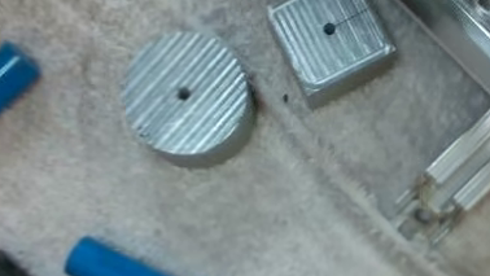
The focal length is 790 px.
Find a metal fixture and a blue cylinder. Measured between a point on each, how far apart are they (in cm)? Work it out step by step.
Metal fixture: at (187, 92), depth ~ 31.5 cm
Blue cylinder: at (97, 266), depth ~ 32.0 cm
Gap in the image plane ~ 7.9 cm
Depth gap = 32.0 - 31.5 = 0.5 cm
Straight-line distance = sqrt(gap in the image plane**2 + depth gap**2) = sqrt(7.9**2 + 0.5**2) = 7.9 cm
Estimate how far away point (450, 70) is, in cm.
34.2
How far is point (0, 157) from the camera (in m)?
0.338
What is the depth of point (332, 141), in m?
0.340
